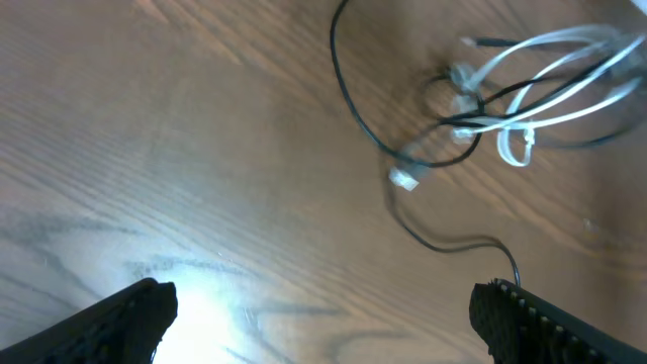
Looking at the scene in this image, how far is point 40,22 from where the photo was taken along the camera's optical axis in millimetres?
271

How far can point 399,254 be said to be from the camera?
0.37 m

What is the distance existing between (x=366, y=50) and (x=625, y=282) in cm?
49.1

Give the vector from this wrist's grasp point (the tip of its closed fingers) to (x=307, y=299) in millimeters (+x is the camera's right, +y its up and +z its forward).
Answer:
(-18, -88, 247)

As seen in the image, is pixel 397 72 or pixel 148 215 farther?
pixel 397 72

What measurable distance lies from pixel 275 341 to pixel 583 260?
0.42 metres

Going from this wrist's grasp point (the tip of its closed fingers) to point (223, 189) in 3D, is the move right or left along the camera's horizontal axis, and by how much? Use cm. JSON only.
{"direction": "left", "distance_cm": 9.7}

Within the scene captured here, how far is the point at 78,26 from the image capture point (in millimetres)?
278

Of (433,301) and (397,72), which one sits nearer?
(397,72)

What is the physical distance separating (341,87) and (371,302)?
9.24 inches

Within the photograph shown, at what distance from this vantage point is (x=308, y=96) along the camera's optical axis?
333 mm

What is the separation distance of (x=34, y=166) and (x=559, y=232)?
580 mm

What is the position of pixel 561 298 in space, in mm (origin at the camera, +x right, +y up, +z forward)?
(315, -155, 434)

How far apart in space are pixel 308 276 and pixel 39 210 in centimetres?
24.6

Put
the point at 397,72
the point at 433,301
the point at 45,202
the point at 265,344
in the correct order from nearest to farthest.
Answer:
the point at 45,202, the point at 265,344, the point at 397,72, the point at 433,301

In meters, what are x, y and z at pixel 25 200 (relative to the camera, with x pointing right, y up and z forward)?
(-0.253, -0.015, 0.274)

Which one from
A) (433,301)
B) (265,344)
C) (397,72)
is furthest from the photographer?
(433,301)

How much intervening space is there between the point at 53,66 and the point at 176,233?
0.17 m

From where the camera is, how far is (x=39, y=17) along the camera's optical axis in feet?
0.89

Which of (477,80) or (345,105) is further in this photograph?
(477,80)

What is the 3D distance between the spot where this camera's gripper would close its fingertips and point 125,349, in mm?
51

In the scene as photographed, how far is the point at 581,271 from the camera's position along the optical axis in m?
0.44

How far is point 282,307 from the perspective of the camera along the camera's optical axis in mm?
335

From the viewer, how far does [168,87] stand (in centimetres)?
29.9

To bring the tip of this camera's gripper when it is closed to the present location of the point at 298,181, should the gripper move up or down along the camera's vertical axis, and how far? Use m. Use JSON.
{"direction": "up", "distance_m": 0.035}

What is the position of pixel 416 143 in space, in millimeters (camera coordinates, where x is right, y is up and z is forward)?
(101, 44, 367)

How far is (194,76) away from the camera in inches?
11.98
